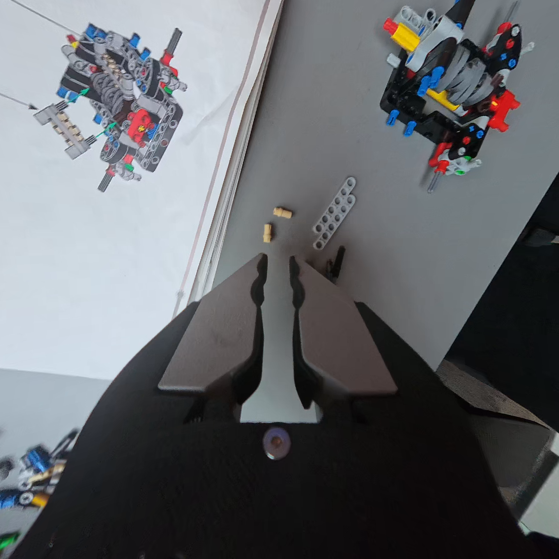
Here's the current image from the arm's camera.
Between the surface at (253, 147) and the surface at (441, 70), how far is it, in cm?
12 centimetres
Between the surface at (171, 155) and the surface at (352, 144), how far is it, in cm?
12 centimetres
Between the surface at (218, 364) and the surface at (338, 171), how far is it, in cm?
16 centimetres
Does the surface at (218, 364) or the surface at (253, 147) sit farther from the camera?
The surface at (253, 147)
Please determine whether the surface at (338, 171) is closer to the camera than the surface at (120, 244). True or false?
False
Farther one, the surface at (352, 144) or the surface at (441, 70)?
The surface at (352, 144)
